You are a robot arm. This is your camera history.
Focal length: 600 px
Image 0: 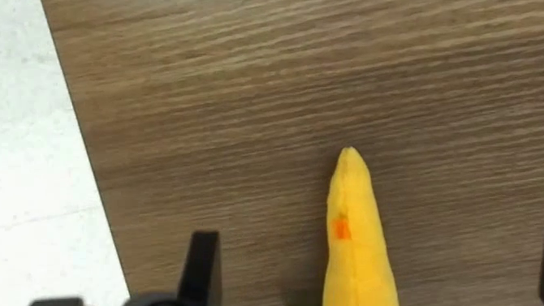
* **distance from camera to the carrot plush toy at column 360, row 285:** 273 mm
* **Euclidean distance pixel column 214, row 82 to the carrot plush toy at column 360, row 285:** 124 mm
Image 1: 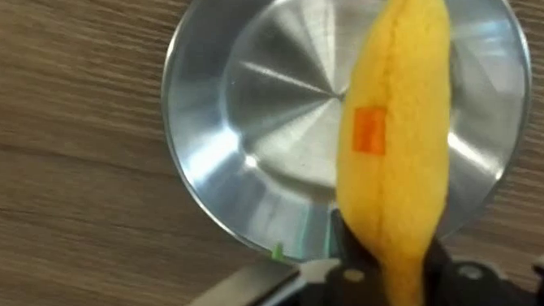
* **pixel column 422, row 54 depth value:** 140 mm
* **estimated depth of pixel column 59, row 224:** 290 mm
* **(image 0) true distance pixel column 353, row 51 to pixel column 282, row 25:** 37 mm
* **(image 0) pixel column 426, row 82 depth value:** 299 mm
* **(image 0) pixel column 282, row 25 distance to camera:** 297 mm
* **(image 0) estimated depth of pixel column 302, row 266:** 330 mm
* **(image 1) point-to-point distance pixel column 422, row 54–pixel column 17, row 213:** 224 mm
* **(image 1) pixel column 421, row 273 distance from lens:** 141 mm
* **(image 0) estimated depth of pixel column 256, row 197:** 321 mm
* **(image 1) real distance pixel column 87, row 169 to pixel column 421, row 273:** 183 mm
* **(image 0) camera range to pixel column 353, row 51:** 297 mm
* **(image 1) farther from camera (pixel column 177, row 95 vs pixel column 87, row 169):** pixel column 87, row 169
